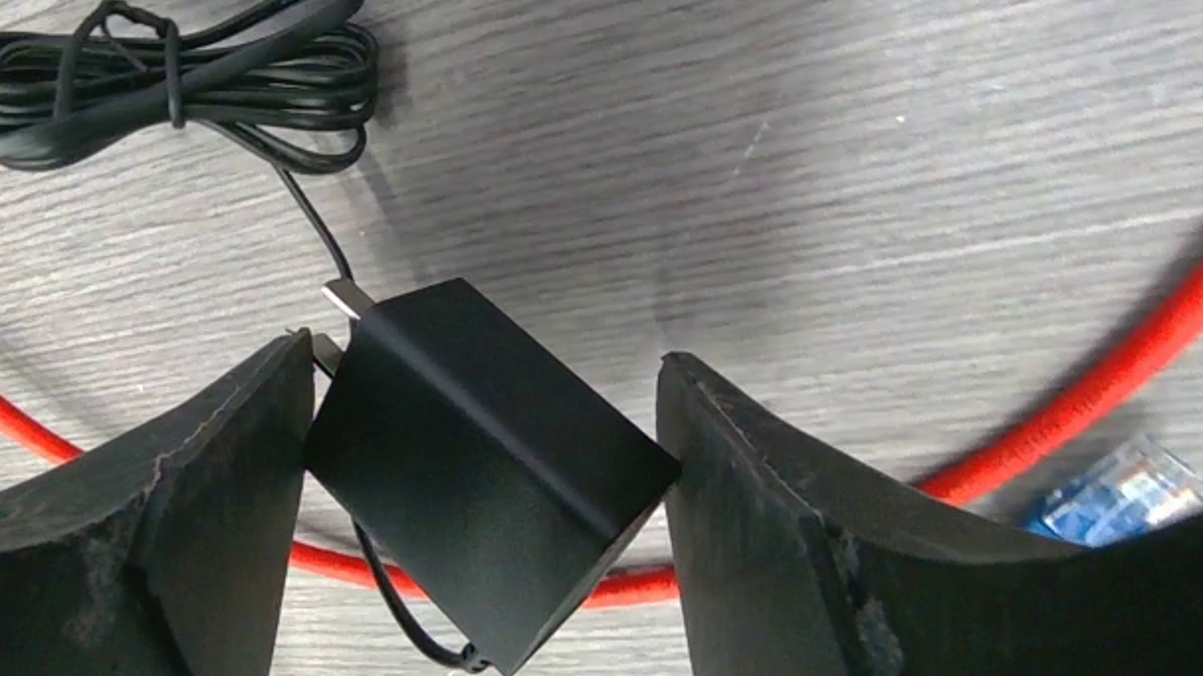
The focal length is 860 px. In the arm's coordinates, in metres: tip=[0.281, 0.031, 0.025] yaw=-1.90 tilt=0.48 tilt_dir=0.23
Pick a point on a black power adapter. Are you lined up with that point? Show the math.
Black power adapter: pixel (484, 472)
Going straight down, the gripper lands at: (486, 365)
Error right in the image ≈ 0.010 m
Error up in the image ≈ 0.005 m (as if seen from straight overhead; perspective puts the point's pixel below the landing spot)
Image right, in the arm's axes = (cos(yaw), sin(yaw)) = (cos(-1.90), sin(-1.90)) = (-0.323, -0.946)
Image up, in the arm's axes = (-sin(yaw), cos(yaw)) = (0.946, -0.323)
Move = error right × image right + error up × image up = 0.010 × (-0.323, -0.946) + 0.005 × (0.946, -0.323) = (0.001, -0.011) m
Goal = tip + move = (0.281, 0.031) + (0.001, -0.011) = (0.282, 0.020) m
Distance to move = √(0.001² + (-0.011)²) = 0.011 m
Lined up (within 0.02 m)? 0.011 < 0.02, so yes
